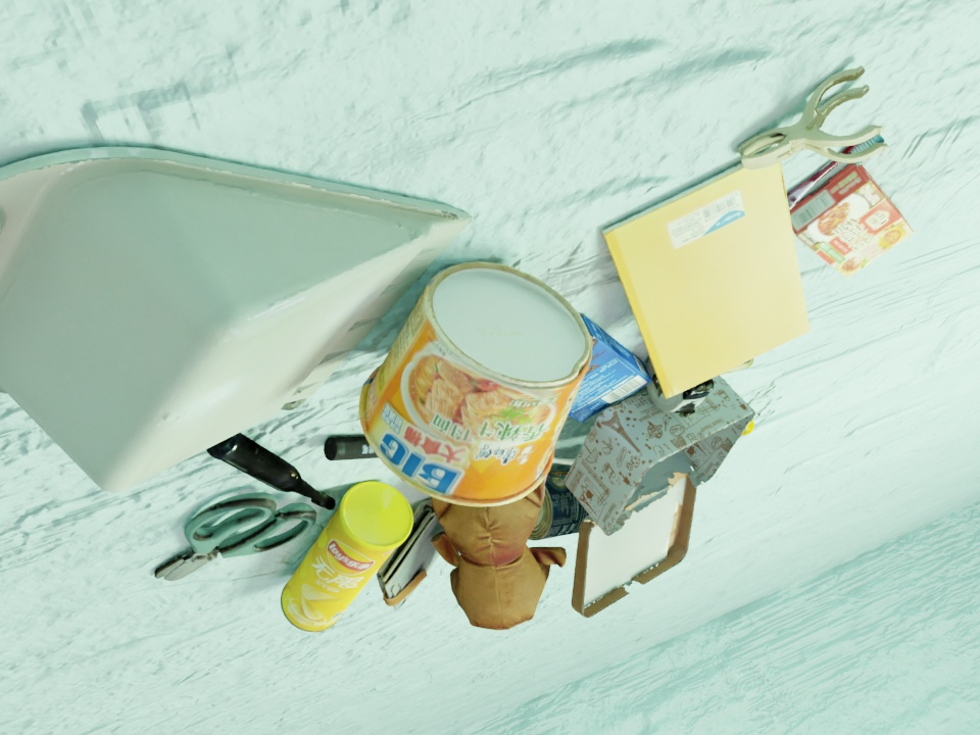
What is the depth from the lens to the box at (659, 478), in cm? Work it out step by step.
Edge pixels: (716, 378), (596, 612)
True span across the line of sight ≈ 28.6 cm
Apparent span = √((716 − 596)² + (612 − 378)²) = 263 px
Focal length ≈ 940 px
Depth = focal length × true span ÷ apparent span = 940 × 28.6 ÷ 263 = 102.2 cm
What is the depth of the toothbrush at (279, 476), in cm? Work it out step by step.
Edge pixels: (214, 445), (335, 507)
True span across the line of sight ≈ 11.4 cm
Apparent span = √((335 − 214)² + (507 − 445)²) = 136 px
Depth = focal length × true span ÷ apparent span = 940 × 11.4 ÷ 136 = 78.8 cm
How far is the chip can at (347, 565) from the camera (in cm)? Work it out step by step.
Edge pixels: (397, 490), (288, 620)
True span across the line of sight ≈ 17.2 cm
Apparent span = √((397 − 288)² + (620 − 490)²) = 170 px
Depth = focal length × true span ÷ apparent span = 940 × 17.2 ÷ 170 = 95.1 cm
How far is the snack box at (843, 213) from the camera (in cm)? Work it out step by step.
Edge pixels: (806, 184), (868, 263)
True span across the line of sight ≈ 8.8 cm
Apparent span = √((868 − 806)² + (263 − 184)²) = 100 px
Depth = focal length × true span ÷ apparent span = 940 × 8.8 ÷ 100 = 82.7 cm
